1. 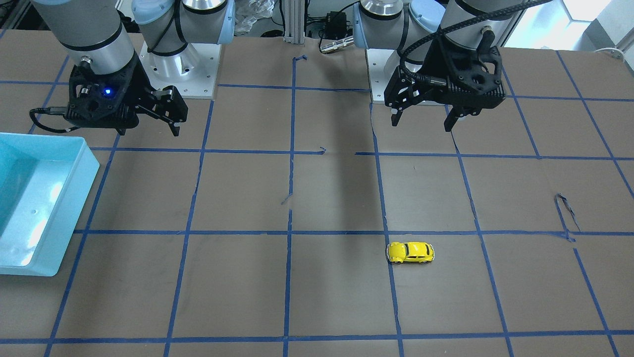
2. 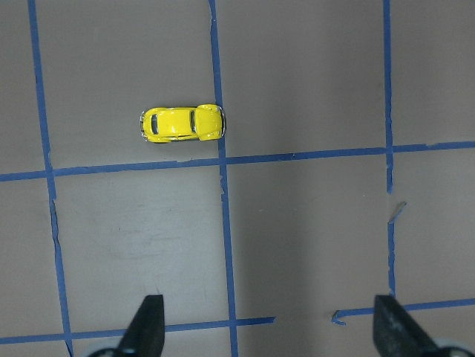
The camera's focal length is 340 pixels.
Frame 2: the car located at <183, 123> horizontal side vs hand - left
